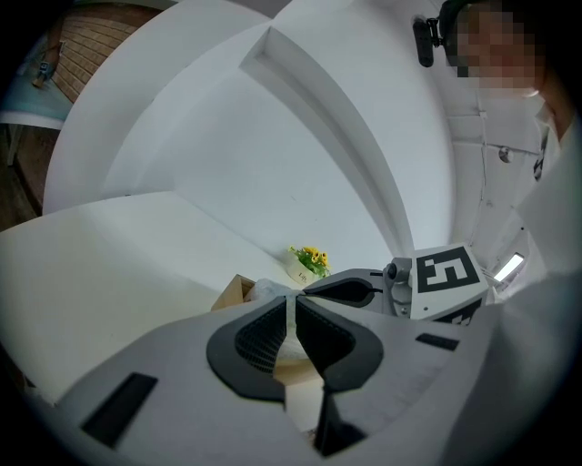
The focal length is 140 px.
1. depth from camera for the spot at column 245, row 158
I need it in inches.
19.2
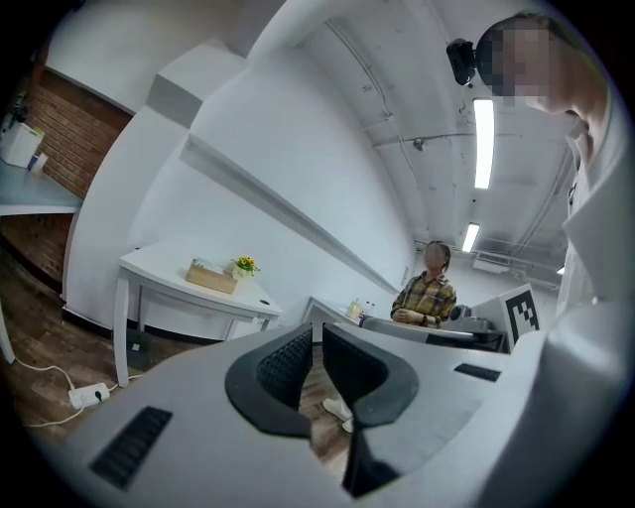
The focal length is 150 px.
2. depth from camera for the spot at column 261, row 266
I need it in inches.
50.7
